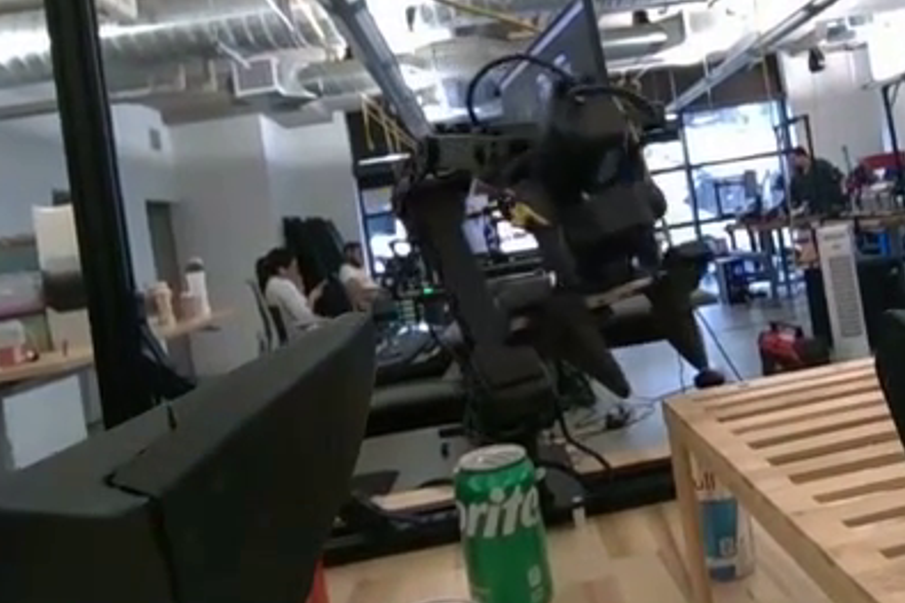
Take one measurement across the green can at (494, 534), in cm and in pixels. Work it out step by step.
Real size: about 6.5 cm
Opposite edges: (460, 539), (544, 527)
Size in the image = sqrt((544 - 460)^2 + (539 - 527)^2) = 85 px
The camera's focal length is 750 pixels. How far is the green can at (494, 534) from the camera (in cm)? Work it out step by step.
Distance from the camera = focal length * real size / size in the image = 750 * 6.5 / 85 = 57.4 cm
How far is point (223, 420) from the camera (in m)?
0.072
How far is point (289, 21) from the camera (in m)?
4.500
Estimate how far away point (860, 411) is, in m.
0.417
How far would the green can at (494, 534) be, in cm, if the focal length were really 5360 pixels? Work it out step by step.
Distance from the camera = focal length * real size / size in the image = 5360 * 6.5 / 85 = 409.9 cm
